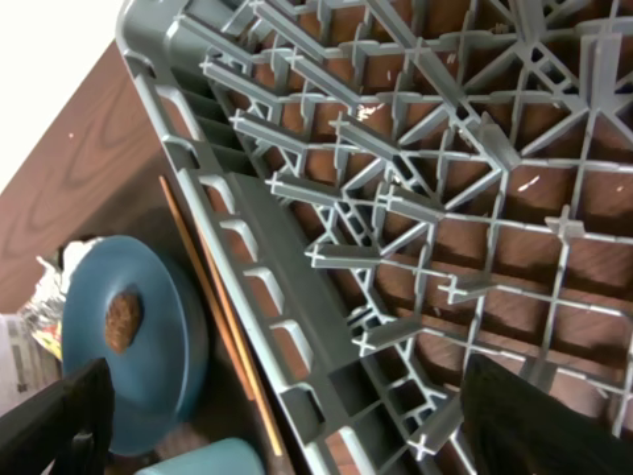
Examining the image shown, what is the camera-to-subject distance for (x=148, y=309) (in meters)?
0.437

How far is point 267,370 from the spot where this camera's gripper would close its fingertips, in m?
0.151

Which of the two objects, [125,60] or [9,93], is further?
[9,93]

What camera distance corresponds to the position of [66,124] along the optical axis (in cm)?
55.7

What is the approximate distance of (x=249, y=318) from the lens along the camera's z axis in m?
0.247

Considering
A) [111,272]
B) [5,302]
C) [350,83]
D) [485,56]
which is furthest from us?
[5,302]

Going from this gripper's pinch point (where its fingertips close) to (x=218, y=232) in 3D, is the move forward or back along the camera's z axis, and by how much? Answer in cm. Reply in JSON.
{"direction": "forward", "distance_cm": 17.4}

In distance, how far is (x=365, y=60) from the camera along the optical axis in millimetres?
324

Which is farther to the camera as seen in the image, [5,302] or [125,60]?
[5,302]

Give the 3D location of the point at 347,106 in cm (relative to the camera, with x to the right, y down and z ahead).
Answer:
(2.2, -9.5, 31.2)

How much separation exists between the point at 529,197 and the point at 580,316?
0.073m

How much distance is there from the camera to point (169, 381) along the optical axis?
0.412 m

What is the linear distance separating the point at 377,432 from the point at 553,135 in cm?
20.5

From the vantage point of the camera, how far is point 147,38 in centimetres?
34.8

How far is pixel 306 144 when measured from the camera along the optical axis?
1.085 ft

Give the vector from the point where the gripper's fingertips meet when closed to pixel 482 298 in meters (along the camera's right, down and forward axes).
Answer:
(0.104, 0.002, 0.167)

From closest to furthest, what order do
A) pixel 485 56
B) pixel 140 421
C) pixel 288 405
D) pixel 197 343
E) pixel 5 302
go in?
pixel 288 405 < pixel 485 56 < pixel 197 343 < pixel 140 421 < pixel 5 302

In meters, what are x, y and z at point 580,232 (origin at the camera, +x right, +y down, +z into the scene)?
(0.140, -0.002, 0.235)

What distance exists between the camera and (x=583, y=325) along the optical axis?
246 millimetres

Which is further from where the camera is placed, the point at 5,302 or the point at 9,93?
the point at 5,302

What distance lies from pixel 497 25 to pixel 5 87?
1.802 ft

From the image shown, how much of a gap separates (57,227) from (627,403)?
61.5cm

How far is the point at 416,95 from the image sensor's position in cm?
28.5

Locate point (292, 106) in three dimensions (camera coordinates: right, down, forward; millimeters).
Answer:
(-21, -108, 351)

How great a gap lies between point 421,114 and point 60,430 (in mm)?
280

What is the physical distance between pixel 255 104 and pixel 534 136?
0.702 feet

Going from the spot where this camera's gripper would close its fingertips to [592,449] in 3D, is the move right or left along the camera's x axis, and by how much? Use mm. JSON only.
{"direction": "right", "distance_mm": 44}
